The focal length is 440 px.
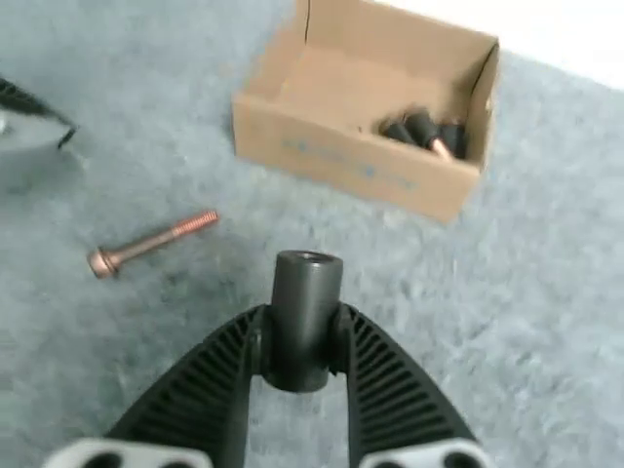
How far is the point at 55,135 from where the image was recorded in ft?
0.657

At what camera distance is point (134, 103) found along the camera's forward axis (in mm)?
318

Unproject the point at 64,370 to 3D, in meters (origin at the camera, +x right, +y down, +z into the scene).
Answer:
(-0.123, 0.065, 0.210)

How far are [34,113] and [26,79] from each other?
0.168 metres

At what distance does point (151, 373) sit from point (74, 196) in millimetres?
124

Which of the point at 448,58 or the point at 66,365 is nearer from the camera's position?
the point at 66,365

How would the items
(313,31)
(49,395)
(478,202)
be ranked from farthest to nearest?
(313,31) → (478,202) → (49,395)

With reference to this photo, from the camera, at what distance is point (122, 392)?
0.682ft

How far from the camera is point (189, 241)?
0.846ft

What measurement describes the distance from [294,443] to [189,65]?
28.7cm

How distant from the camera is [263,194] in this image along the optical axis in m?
0.283

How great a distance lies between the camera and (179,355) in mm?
220

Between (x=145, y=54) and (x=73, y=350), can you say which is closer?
(x=73, y=350)

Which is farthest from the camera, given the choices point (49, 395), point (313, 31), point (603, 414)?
point (313, 31)

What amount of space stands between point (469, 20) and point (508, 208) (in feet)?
0.693

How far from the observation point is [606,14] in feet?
1.176

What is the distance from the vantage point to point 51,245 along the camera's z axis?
247mm

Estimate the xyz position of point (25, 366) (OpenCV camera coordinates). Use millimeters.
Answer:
(-142, 63, 210)

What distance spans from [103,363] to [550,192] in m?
0.300

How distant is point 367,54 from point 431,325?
23.7cm

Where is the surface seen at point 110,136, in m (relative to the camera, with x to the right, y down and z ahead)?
(-0.143, -0.066, 0.297)

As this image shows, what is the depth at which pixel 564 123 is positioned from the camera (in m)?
0.360

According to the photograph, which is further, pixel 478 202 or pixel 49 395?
pixel 478 202
